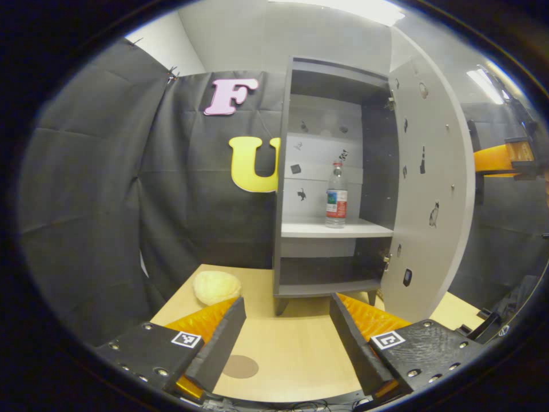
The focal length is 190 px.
Which is closer to the camera if you compare the spot at pixel (437, 218) and the spot at pixel (400, 259)?
Answer: spot at pixel (437, 218)
Camera-to-spot at pixel (212, 249) range (mm)?
Answer: 902
Roughly how far is the spot at pixel (166, 157) from the spot at pixel (212, 249) in the actual scene (mm)?
Answer: 616
how far is it the spot at pixel (437, 218) to the spot at pixel (400, 259)
Use mm.
Answer: 188
Is the separation between the spot at pixel (206, 113) and the camera under 2000 mm? (Y/N)
Answer: Y
how far away is the spot at pixel (166, 157) from the camera in this shot
Use mm.
Answer: 825
Estimate how far from the lens the spot at pixel (230, 246) is. Use mm.
Answer: 901
Give me the depth of the spot at pixel (181, 153). Use mm.
Answer: 838
